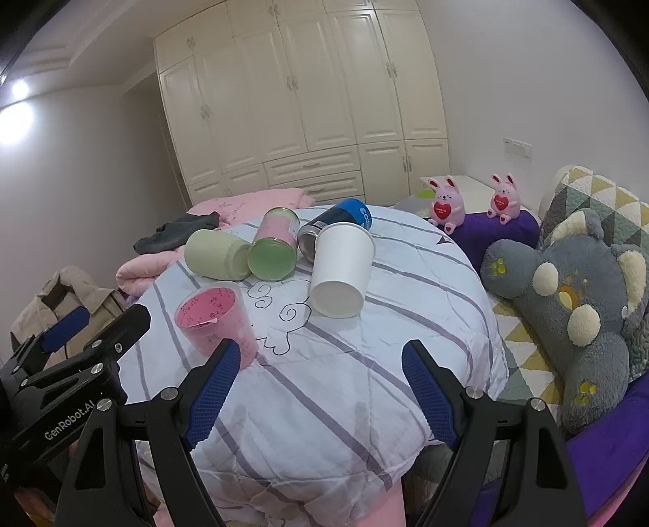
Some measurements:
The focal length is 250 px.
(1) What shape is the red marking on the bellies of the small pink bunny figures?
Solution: Heart
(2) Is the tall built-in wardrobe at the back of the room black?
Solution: No, the wardrobe is white or cream.
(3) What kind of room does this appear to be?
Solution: Bedroom
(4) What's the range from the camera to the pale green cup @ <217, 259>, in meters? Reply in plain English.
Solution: 0.333 m, roughly.
